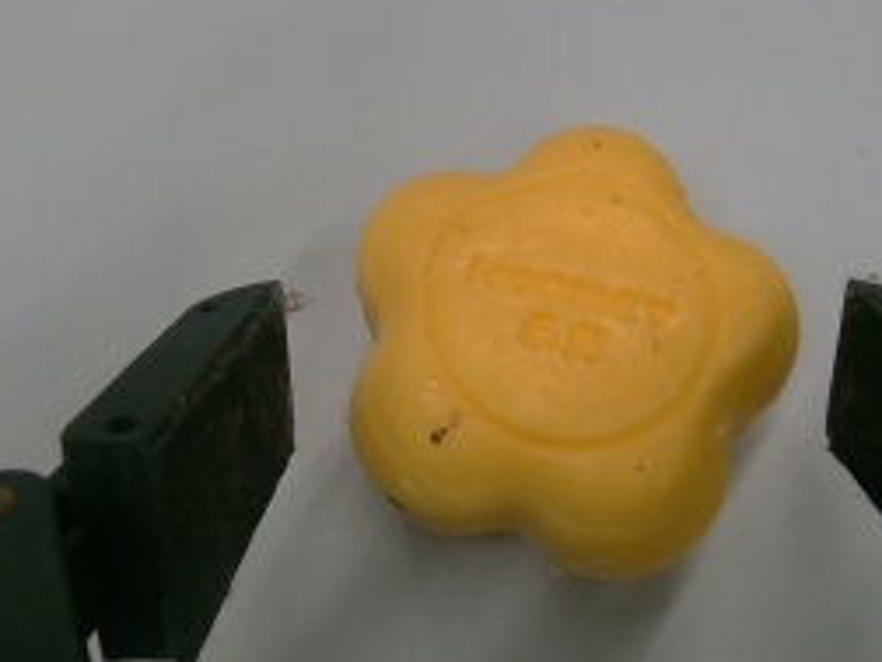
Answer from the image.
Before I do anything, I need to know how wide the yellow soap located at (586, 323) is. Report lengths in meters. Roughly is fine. 0.06 meters
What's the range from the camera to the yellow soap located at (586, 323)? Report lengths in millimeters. 100 millimeters
